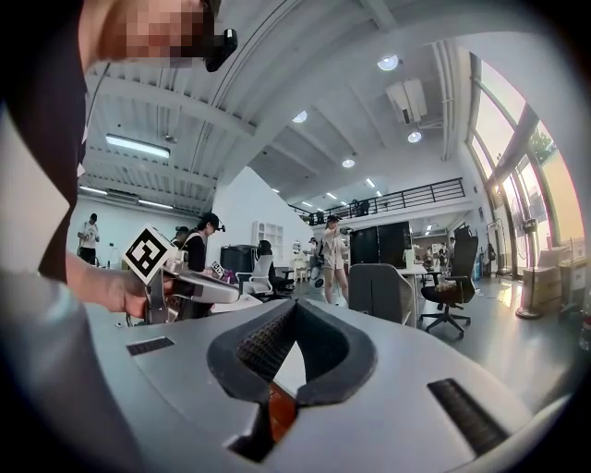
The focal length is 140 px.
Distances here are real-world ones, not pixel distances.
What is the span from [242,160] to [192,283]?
2.37 meters

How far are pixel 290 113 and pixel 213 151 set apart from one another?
1.61 m

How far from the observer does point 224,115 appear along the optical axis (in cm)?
131.5

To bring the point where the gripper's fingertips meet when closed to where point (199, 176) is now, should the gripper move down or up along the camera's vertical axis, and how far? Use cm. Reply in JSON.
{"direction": "up", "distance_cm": 136.8}

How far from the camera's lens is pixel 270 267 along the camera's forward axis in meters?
2.18

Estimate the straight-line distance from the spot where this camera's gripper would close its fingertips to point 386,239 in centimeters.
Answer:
163.3

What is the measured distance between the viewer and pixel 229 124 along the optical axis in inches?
54.17

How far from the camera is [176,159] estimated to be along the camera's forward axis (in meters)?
2.06

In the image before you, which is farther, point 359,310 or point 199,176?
point 199,176

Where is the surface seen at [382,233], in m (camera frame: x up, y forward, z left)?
(0.005, 1.419, -0.991)

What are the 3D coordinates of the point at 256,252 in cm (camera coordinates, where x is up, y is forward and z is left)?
(-36.6, 262.2, 74.6)

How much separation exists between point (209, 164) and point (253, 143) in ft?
4.48

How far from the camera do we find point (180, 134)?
1.51 metres

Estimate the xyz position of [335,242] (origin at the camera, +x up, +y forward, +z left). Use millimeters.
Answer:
(-138, 2130, -640)

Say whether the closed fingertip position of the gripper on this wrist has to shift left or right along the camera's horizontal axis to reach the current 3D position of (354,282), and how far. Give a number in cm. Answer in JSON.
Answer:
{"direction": "right", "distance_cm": 43.1}

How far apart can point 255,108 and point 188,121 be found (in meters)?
0.99

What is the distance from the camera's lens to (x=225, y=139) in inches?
70.49

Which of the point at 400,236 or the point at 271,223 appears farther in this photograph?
the point at 271,223

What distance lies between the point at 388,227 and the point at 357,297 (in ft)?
3.04

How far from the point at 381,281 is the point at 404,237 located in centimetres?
80.2

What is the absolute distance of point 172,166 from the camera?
7.446ft

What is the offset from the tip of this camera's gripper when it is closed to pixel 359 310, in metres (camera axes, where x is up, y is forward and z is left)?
(-0.507, 0.776, -0.477)

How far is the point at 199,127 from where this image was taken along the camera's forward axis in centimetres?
148.9

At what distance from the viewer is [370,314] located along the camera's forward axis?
2.656ft

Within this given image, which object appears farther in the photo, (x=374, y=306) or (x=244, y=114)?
(x=244, y=114)

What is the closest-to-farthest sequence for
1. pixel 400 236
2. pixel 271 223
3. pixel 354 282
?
pixel 354 282 → pixel 400 236 → pixel 271 223

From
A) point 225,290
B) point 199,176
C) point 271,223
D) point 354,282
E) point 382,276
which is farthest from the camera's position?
point 271,223
